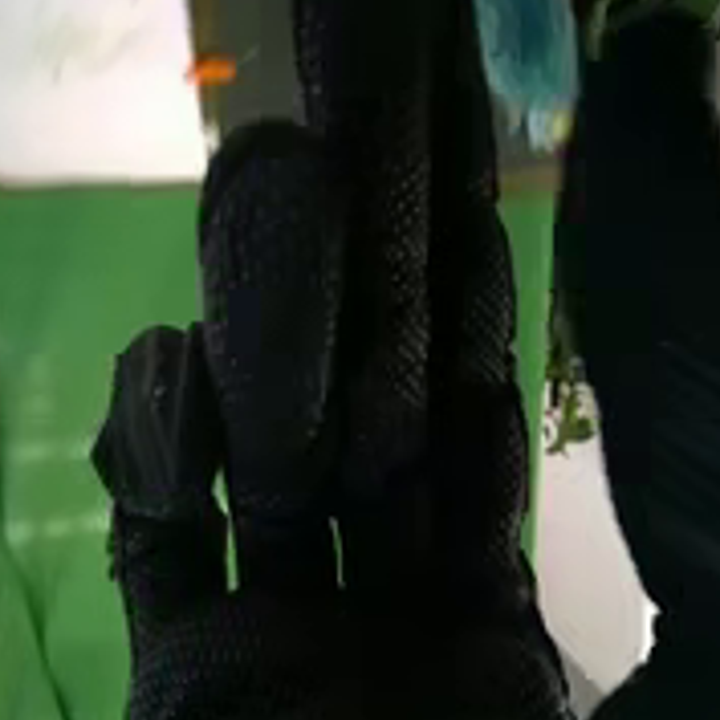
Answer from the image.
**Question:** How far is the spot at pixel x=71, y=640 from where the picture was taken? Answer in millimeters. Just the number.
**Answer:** 1181

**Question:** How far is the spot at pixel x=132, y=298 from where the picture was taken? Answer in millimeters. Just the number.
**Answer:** 1182

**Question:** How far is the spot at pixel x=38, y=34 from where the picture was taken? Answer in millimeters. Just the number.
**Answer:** 160

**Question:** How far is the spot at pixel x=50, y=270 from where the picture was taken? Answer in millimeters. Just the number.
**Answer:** 1111

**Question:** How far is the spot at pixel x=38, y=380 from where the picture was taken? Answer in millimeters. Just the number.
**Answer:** 1118

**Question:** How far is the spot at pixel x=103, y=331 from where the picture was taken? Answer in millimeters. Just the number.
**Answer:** 1166

